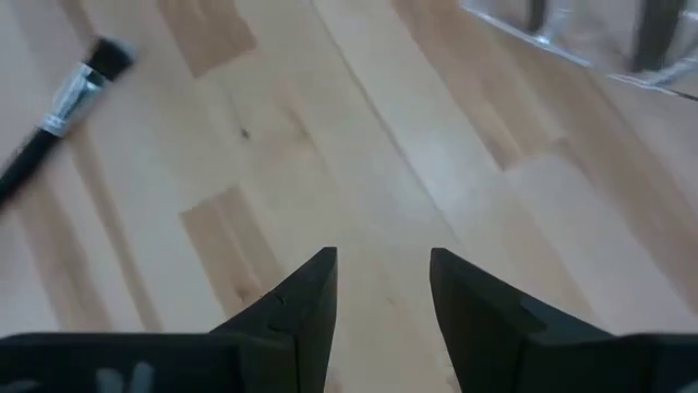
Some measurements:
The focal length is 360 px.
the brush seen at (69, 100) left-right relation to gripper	left
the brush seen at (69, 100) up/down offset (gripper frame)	up by 3.6 cm
